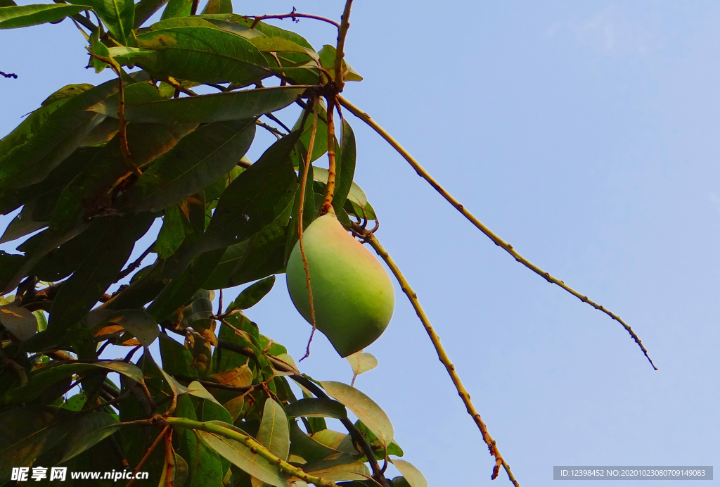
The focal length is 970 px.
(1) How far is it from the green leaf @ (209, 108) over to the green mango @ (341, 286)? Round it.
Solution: 18cm
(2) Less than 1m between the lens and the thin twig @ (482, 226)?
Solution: yes
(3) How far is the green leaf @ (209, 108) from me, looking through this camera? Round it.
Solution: 74cm from the camera.
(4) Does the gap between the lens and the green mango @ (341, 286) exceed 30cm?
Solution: yes
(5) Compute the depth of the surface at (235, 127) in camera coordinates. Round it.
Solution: It's about 78cm away.
